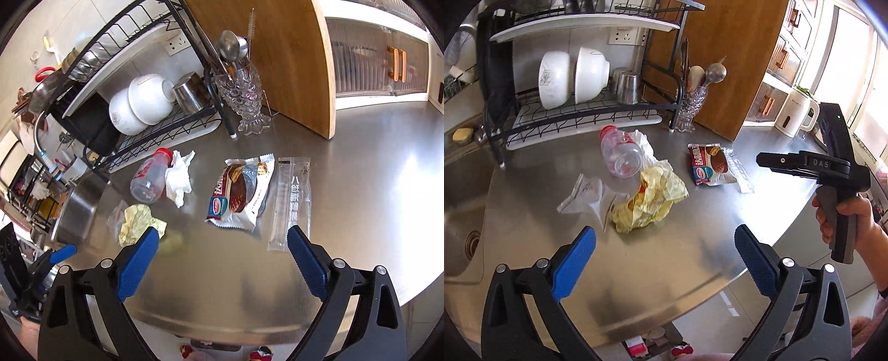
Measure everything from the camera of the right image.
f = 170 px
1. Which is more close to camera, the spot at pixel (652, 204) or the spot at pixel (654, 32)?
The spot at pixel (652, 204)
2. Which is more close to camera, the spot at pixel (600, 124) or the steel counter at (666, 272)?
The steel counter at (666, 272)
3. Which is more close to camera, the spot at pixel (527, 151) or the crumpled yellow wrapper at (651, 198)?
The crumpled yellow wrapper at (651, 198)
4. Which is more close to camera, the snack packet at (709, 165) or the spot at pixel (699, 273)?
The spot at pixel (699, 273)
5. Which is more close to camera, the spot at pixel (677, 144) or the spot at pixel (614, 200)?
The spot at pixel (614, 200)
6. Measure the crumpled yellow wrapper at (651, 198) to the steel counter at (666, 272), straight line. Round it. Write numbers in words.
Nine centimetres
